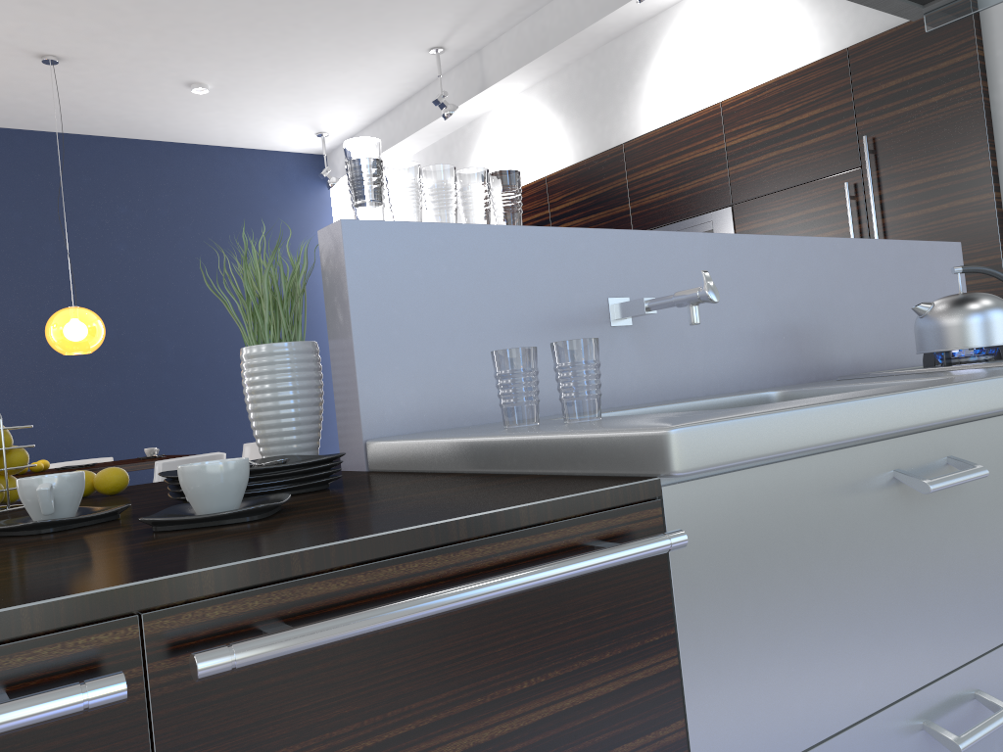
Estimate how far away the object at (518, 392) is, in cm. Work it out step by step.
Opposite edges: (513, 348), (521, 426)
Physical size ~ 12.0 cm
Size in pixels = sqrt((521 - 513)**2 + (426 - 348)**2) = 78 px
Focal length ~ 870 px
Depth = focal length * physical size / size in pixels = 870 * 12.0 / 78 = 133.8 cm
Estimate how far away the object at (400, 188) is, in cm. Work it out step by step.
Opposite edges: (401, 162), (403, 221)
Physical size ~ 11.2 cm
Size in pixels = sqrt((403 - 401)**2 + (221 - 162)**2) = 59 px
Depth = focal length * physical size / size in pixels = 870 * 11.2 / 59 = 165.2 cm
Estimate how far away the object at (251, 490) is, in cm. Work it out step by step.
Opposite edges: (165, 477), (341, 477)
Physical size ~ 25.7 cm
Size in pixels = 341 - 165 = 176 px
Depth = focal length * physical size / size in pixels = 870 * 25.7 / 176 = 127.0 cm
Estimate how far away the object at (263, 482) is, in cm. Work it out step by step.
Opposite edges: (167, 483), (340, 478)
Physical size ~ 25.3 cm
Size in pixels = sqrt((340 - 167)**2 + (483 - 478)**2) = 173 px
Depth = focal length * physical size / size in pixels = 870 * 25.3 / 173 = 127.2 cm
